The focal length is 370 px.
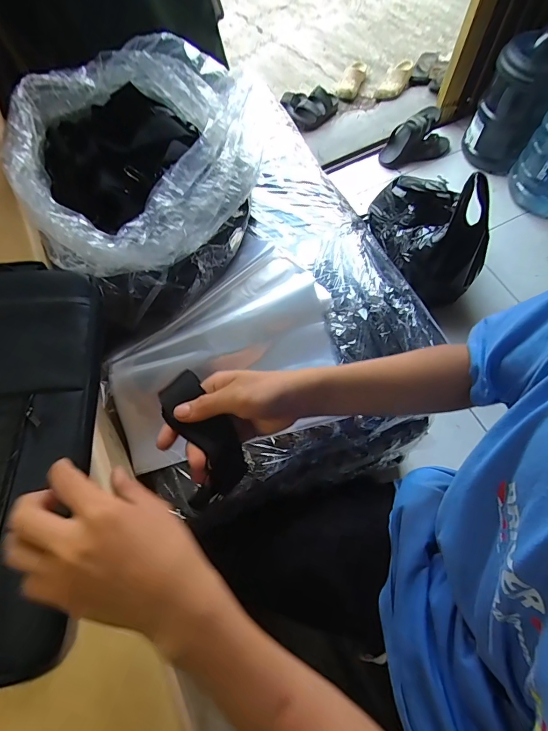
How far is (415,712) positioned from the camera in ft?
1.172

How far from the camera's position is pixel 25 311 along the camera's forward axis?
1.290 ft

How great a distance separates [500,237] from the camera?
1388 mm

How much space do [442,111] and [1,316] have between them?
1.813 meters

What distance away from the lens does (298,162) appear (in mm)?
742

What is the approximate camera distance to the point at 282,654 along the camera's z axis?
0.260 m

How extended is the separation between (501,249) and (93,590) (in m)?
1.599

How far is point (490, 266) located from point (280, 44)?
1864mm

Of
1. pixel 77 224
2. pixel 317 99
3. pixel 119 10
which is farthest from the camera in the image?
pixel 317 99

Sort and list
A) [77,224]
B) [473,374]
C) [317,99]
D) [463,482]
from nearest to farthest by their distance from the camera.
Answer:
[463,482], [473,374], [77,224], [317,99]

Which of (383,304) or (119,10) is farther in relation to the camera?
(119,10)

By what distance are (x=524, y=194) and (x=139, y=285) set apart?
5.008 ft

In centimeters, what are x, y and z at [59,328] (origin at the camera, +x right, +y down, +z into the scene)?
(-21.7, -3.6, 38.7)

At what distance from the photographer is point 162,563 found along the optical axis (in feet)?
0.771

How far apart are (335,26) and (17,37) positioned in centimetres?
211.7

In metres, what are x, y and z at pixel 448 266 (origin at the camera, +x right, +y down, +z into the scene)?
(0.527, -0.295, 1.107)

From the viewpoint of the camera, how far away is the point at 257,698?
0.223 metres

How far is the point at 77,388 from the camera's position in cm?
36.1

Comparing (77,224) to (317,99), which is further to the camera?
(317,99)

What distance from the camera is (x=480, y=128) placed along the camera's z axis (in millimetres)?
1430

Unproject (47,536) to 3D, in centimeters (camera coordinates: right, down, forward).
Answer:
(-13.9, 10.6, 23.0)

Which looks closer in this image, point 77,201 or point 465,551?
point 465,551

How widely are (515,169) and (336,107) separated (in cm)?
87.3
